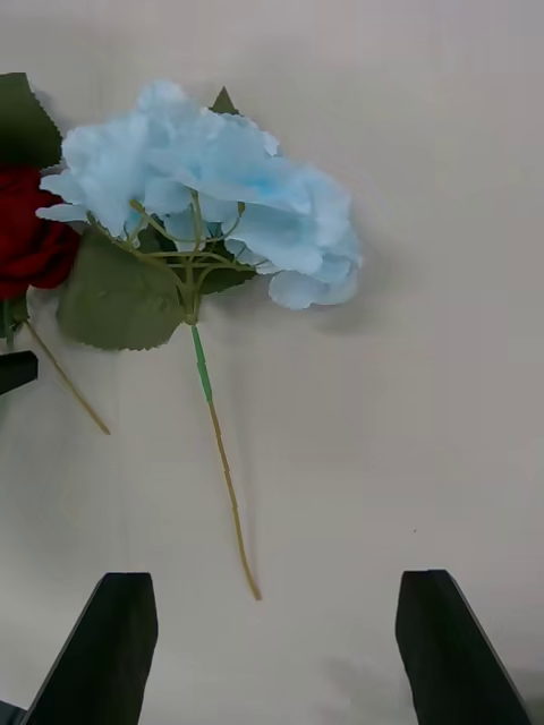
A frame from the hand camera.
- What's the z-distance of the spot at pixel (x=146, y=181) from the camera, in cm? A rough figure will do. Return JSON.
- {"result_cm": 20}
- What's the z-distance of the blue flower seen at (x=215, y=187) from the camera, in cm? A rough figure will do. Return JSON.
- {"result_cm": 19}
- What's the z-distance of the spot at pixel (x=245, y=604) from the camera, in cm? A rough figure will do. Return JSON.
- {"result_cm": 31}
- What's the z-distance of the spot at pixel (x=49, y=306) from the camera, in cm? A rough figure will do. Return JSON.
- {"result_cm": 32}
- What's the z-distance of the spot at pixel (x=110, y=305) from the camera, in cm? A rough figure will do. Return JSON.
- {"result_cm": 30}
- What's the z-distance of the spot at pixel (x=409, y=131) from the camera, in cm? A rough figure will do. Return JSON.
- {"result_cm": 23}
